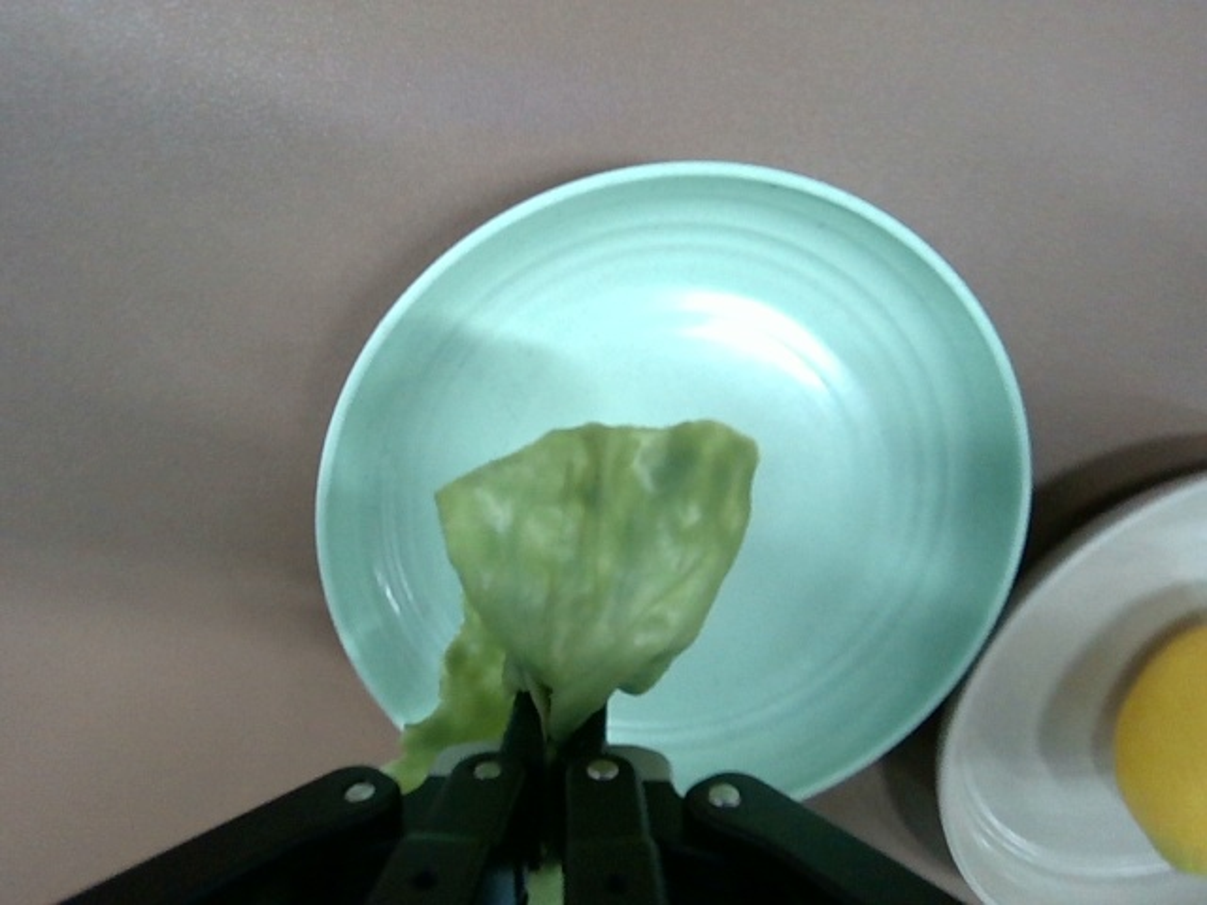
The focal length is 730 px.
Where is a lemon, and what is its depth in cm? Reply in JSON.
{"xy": [1172, 755], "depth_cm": 21.2}
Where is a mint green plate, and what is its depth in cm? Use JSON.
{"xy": [849, 434], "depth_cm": 21.5}
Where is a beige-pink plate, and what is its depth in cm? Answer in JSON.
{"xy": [1026, 792], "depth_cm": 25.4}
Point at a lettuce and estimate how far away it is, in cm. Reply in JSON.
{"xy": [595, 564], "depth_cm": 13.2}
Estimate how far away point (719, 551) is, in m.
0.131
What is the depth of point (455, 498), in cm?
14.2
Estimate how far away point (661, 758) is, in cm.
12.7
